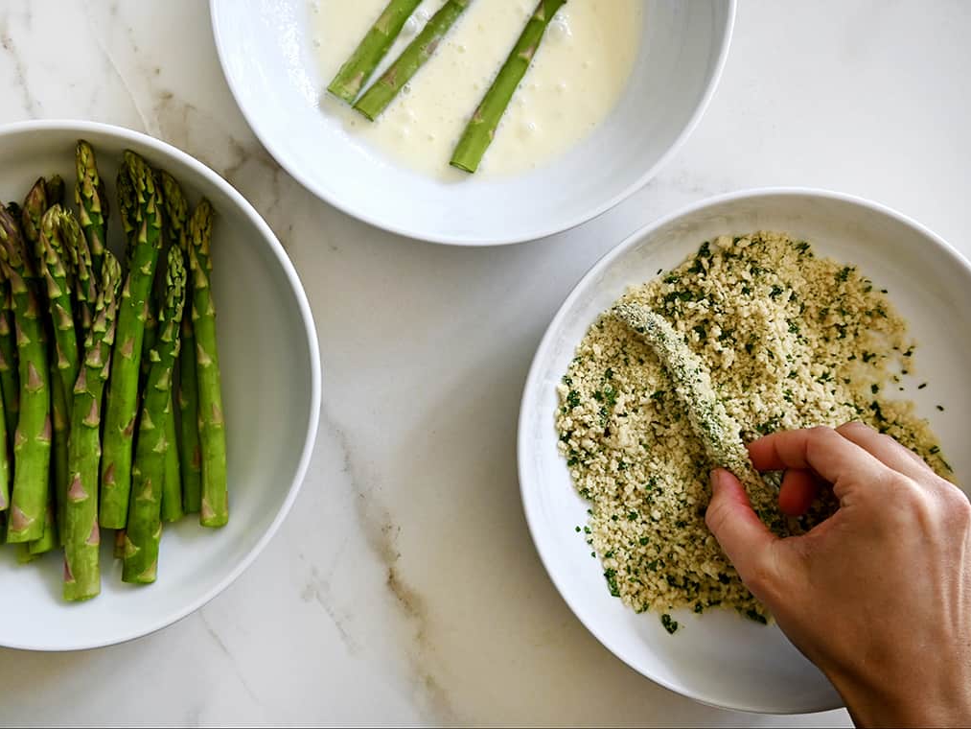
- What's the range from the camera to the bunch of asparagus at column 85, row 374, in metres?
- It's 0.498 metres away.
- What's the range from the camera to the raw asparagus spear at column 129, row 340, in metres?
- It's 0.501 metres away.
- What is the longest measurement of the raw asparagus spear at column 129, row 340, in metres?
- That's around 0.159 metres.
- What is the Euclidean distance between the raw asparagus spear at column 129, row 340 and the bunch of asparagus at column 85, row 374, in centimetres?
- Roughly 2.3 centimetres.
